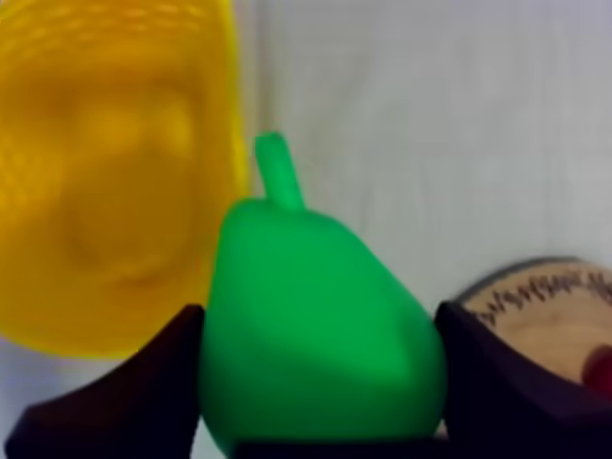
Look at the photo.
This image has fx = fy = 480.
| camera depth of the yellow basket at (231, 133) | 10.2 inches. |
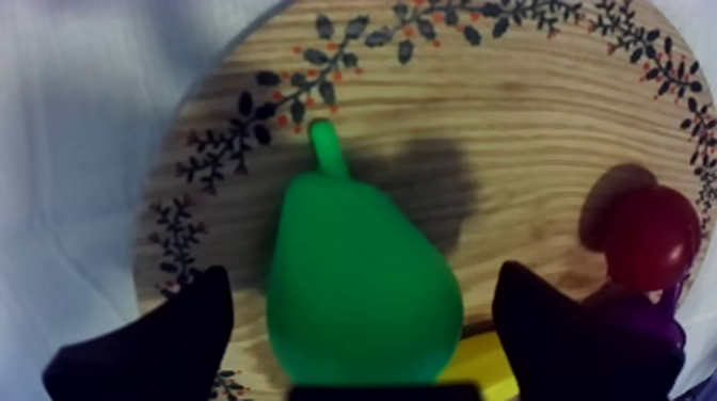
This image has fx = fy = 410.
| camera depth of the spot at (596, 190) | 6.8 inches. |
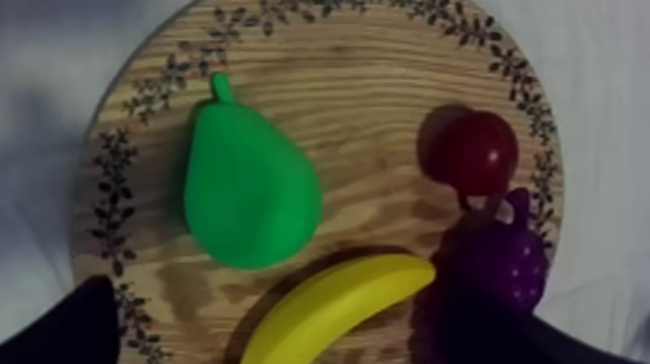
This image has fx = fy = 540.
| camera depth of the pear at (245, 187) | 10.2 inches. |
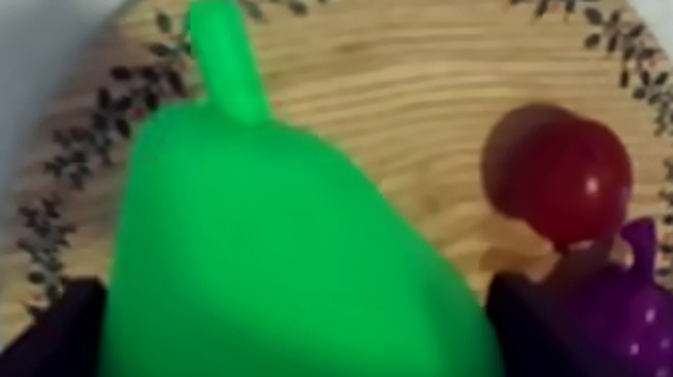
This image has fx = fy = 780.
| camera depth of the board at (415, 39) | 11.9 inches. |
